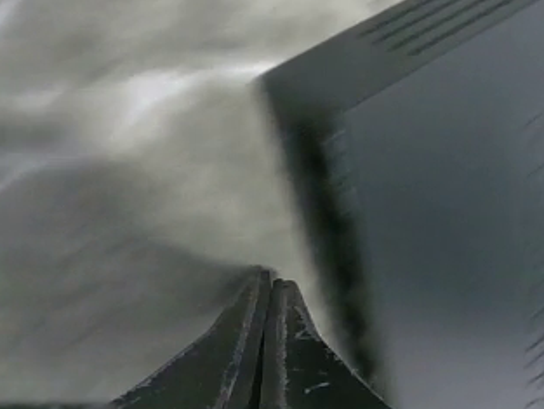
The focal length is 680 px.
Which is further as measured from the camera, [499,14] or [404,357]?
[404,357]

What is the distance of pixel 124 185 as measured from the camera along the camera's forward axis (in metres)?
0.12

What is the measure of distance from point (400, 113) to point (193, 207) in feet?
0.14

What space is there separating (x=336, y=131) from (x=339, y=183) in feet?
0.04

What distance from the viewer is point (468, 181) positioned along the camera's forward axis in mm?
137

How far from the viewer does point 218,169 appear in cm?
13.4

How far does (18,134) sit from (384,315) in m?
0.08

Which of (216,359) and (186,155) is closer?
(216,359)

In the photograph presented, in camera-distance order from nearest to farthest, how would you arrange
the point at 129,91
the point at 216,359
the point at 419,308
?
1. the point at 216,359
2. the point at 129,91
3. the point at 419,308

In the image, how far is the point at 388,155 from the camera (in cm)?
12.3

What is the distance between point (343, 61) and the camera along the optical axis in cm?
12.7

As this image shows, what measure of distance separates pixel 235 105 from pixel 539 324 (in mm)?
106

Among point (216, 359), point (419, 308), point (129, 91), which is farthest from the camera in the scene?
point (419, 308)

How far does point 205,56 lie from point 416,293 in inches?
2.57

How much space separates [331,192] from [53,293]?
5.5 cm

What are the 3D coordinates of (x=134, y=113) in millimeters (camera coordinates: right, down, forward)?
(-24, -16, 120)

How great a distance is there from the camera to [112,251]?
12.8 centimetres

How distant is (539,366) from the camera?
189 mm

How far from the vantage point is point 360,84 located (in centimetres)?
11.9

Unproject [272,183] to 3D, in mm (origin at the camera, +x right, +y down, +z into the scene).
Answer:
(0, -4, 143)

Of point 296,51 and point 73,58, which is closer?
point 73,58

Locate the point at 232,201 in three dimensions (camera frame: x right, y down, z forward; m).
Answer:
(-0.008, -0.001, 0.139)

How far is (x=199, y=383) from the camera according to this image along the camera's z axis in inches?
3.44
